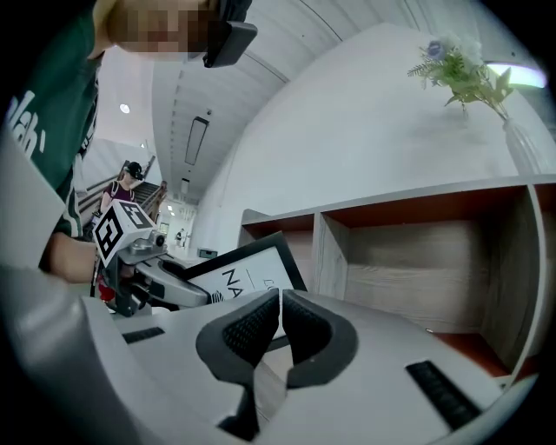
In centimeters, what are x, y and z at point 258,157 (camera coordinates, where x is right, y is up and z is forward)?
(-15.6, 48.2, 88.9)

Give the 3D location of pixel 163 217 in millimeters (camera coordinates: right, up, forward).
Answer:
(-3986, 220, 3654)

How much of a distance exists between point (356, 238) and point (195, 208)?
16.525 feet

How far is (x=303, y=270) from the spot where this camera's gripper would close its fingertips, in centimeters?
26.6

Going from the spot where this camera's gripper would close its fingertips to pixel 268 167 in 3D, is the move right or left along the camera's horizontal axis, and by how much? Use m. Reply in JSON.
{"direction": "left", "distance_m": 0.055}

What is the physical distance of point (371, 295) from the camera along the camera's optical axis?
0.706ft

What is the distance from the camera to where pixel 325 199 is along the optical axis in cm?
37.0

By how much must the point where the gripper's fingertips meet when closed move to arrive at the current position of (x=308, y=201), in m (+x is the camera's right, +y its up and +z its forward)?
(0.101, 0.128, 0.312)

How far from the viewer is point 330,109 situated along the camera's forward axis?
17.10 inches

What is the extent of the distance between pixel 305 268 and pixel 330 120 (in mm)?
554

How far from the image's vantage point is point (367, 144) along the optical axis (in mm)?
294

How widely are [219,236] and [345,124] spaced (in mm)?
1180

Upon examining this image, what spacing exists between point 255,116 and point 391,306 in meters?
2.16

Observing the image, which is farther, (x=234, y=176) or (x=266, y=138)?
(x=234, y=176)

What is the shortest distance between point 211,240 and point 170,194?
4.43m

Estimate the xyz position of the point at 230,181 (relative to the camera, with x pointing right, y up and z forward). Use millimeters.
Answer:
(-532, 464, 1335)

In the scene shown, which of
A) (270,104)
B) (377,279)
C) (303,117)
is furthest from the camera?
(270,104)

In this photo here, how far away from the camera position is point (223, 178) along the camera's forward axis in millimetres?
1735

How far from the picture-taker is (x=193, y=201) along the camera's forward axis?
4.13 meters

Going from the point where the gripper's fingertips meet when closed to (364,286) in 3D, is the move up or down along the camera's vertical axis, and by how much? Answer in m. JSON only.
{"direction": "down", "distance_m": 0.076}

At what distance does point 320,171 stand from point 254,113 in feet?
6.22

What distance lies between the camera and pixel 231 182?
50.58 inches

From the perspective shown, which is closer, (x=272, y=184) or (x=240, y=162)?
(x=272, y=184)

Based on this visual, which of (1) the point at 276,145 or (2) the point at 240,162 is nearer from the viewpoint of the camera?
(1) the point at 276,145

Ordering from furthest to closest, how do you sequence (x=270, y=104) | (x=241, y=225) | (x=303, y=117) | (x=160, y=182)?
1. (x=160, y=182)
2. (x=270, y=104)
3. (x=303, y=117)
4. (x=241, y=225)

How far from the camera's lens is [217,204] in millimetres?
1547

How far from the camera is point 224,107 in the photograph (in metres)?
1.44
